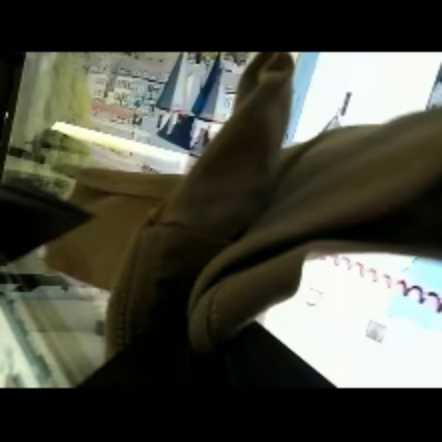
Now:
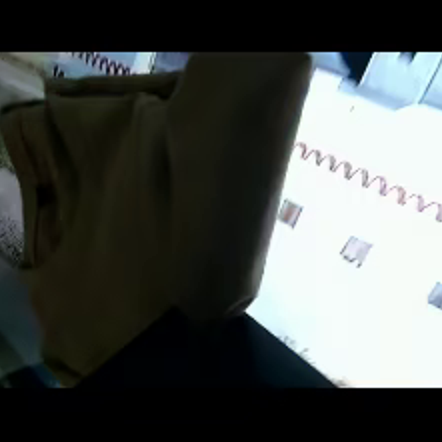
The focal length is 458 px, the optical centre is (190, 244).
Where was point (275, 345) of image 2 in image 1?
on the gripper
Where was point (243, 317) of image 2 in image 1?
on the gripper
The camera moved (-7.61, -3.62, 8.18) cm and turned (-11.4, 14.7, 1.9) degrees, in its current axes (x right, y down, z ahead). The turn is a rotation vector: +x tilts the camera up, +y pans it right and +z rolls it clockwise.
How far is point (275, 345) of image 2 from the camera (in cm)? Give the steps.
In image 1: it moves with the camera, so can't triangulate
Estimated depth ≈ 12.5 cm
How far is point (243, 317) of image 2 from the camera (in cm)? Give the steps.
In image 1: it moves with the camera, so can't triangulate
Estimated depth ≈ 14.0 cm
